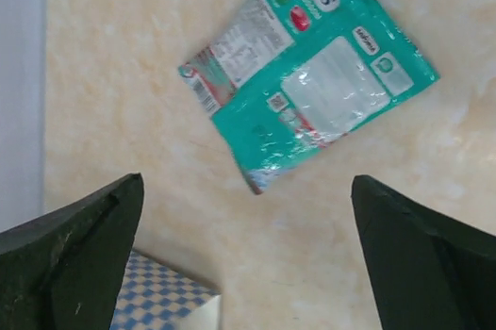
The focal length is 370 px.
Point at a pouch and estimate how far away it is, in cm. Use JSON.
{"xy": [309, 63], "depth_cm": 26.7}
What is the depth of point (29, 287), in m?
0.074
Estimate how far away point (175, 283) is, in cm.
39.0
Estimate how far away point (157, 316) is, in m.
0.341
